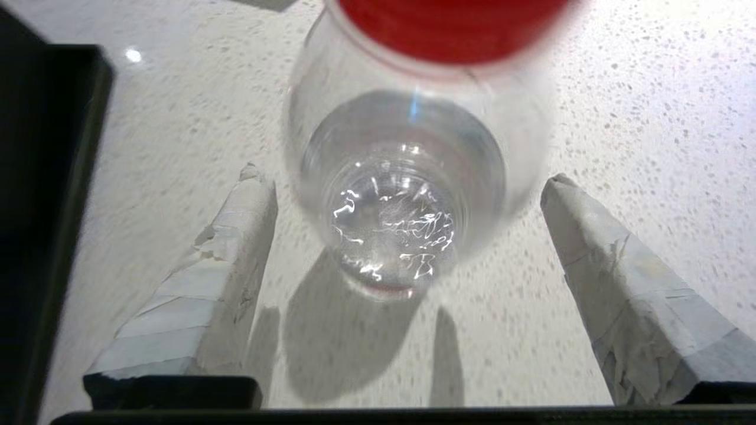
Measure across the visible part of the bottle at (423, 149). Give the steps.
Actual size: about 16.0 cm
Endpoints: (284, 149), (545, 149)
Size in the image = 545 - 284 = 261 px
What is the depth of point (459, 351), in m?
0.20
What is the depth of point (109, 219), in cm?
21.8
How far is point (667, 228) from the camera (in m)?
0.22
